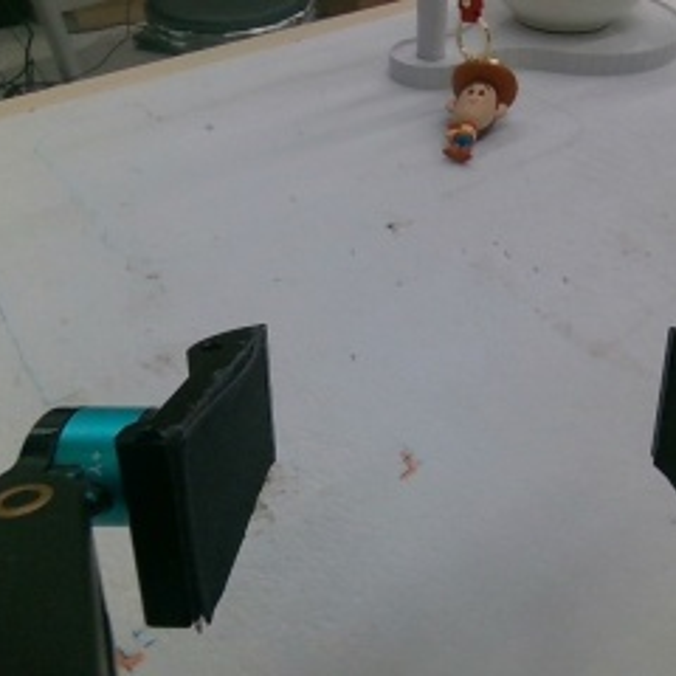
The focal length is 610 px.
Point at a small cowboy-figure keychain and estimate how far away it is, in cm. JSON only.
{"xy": [483, 77], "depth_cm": 36.3}
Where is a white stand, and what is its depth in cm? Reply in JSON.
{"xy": [635, 46], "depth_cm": 44.1}
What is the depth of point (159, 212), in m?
0.309
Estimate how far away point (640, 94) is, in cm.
41.3
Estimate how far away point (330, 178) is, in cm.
33.3
